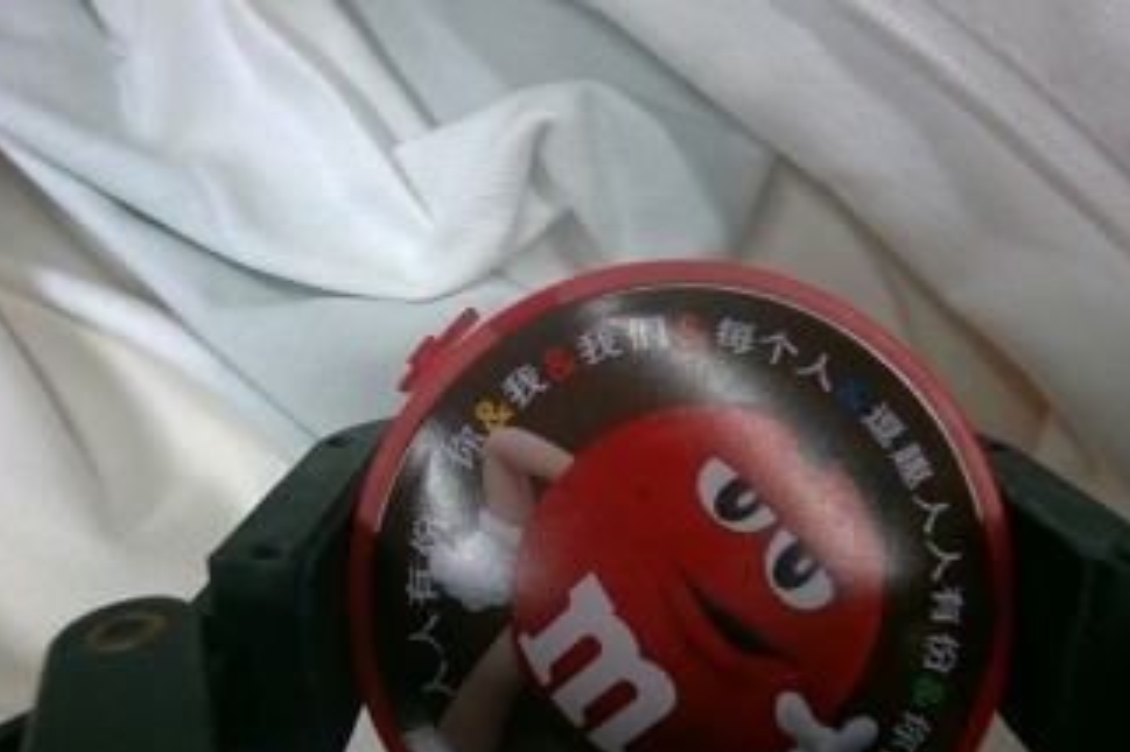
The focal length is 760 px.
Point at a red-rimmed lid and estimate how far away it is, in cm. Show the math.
Pixel: (683, 550)
Opposite edges: (355, 549), (1005, 549)
Apparent span = 1005 - 355 = 650 px
True span ≈ 5.8 cm
Depth = focal length · true span / apparent span = 760 · 5.8 / 650 = 6.8 cm
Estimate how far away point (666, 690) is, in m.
0.066
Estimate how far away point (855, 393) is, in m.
0.065
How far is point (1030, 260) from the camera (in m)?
0.101
